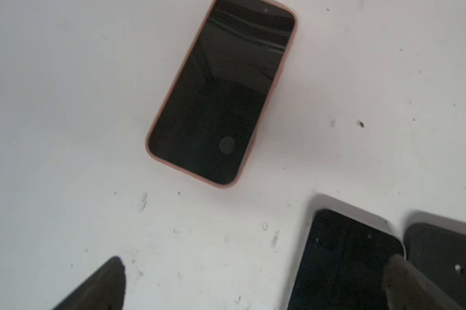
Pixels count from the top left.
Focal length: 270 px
Input: Would panning the wrist camera slightly right bring the phone nearer the image centre?
Output: yes
Input: Going to the phone and then back again, does the gripper move leftward first, in the camera's view?
Output: no
